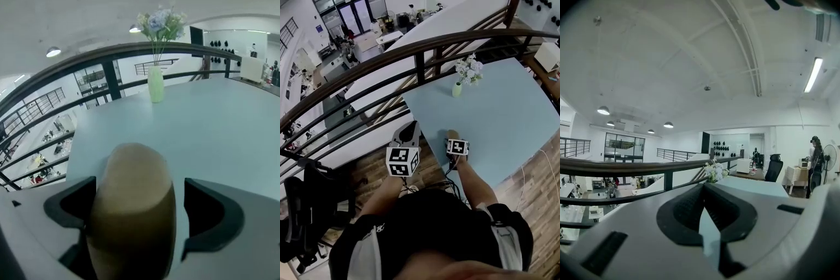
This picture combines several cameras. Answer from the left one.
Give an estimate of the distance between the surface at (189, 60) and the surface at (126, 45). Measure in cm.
285.3 cm.
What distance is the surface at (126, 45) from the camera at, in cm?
42.6 cm.
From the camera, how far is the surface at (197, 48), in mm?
525 mm.
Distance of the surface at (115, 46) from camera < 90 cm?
Yep.
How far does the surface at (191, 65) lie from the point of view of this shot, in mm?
2116 mm.
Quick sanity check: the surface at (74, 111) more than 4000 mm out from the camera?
Yep.
